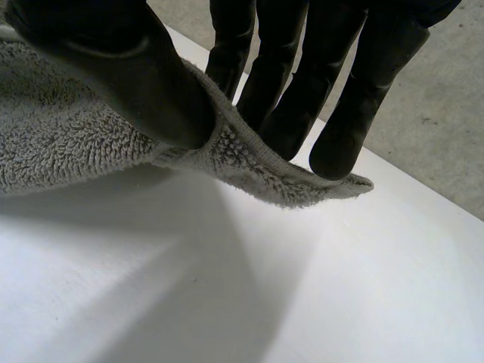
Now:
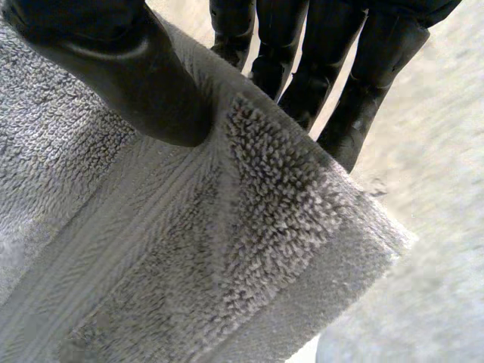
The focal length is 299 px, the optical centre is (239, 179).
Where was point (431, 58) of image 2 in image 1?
out of view
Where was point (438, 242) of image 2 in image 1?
out of view
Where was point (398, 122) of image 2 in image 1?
out of view
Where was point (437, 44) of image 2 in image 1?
out of view
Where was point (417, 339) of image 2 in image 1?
out of view
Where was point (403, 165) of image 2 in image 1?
out of view
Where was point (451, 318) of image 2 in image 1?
out of view
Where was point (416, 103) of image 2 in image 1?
out of view
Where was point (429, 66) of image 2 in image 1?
out of view
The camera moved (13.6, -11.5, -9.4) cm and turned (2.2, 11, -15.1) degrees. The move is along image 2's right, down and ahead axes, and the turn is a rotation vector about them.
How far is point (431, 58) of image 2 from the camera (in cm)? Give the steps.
In image 1: out of view, so can't triangulate
Depth by eye ≈ 56.9 cm
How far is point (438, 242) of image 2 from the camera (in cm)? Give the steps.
In image 1: out of view, so can't triangulate
Depth by eye ≈ 61.5 cm
